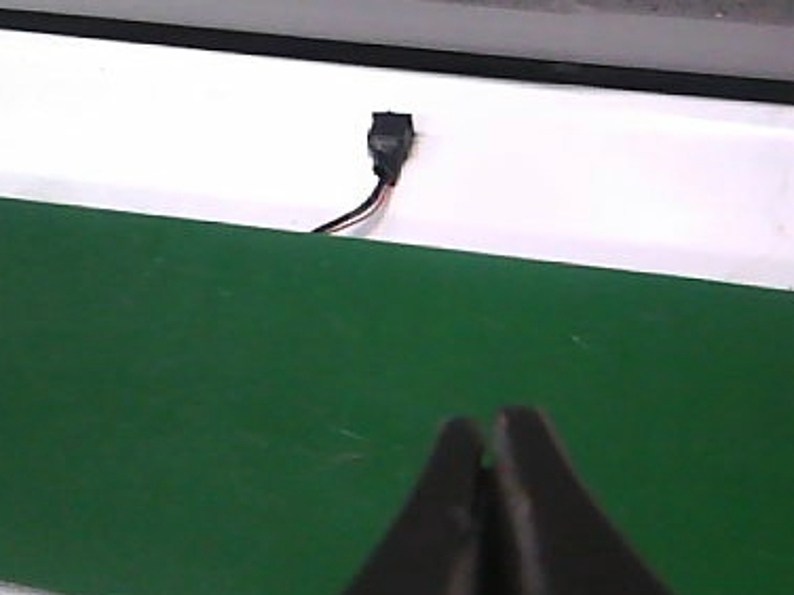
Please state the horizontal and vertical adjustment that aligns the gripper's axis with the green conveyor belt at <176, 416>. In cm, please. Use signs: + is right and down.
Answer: -10.7, 11.5
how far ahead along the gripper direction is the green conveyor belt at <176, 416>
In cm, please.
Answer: 20.4
